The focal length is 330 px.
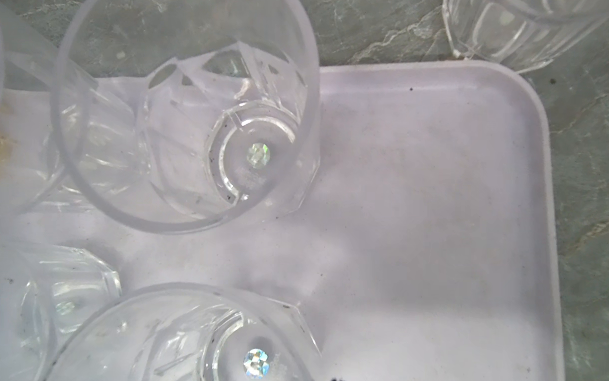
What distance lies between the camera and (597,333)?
0.153m

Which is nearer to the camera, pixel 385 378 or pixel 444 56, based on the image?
pixel 385 378

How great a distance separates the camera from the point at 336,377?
0.543 feet

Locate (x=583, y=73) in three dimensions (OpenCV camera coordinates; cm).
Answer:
(14.7, -5.7, 17.4)

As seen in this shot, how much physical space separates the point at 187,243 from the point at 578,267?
0.203m

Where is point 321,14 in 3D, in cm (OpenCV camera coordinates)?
(1.0, -9.6, 20.2)

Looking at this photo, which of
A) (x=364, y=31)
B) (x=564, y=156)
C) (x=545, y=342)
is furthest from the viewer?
(x=364, y=31)

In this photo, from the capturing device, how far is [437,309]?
0.535ft

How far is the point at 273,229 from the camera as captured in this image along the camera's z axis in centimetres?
18.2

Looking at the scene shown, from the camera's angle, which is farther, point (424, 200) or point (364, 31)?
point (364, 31)

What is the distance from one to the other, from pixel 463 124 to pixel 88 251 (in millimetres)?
220

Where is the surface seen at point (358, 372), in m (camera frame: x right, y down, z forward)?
(0.028, 0.087, 0.164)

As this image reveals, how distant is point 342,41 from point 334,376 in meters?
0.172

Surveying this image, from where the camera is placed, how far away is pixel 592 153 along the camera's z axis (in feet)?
0.547

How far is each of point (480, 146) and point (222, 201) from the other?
14.1 cm

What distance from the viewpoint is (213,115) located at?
0.197 meters

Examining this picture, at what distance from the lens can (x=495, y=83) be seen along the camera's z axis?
0.172m

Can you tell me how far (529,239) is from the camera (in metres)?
0.160

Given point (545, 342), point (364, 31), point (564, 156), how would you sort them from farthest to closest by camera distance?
point (364, 31), point (564, 156), point (545, 342)

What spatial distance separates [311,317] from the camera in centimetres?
17.2

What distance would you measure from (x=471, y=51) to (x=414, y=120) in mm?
48

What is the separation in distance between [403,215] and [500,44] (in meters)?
0.102
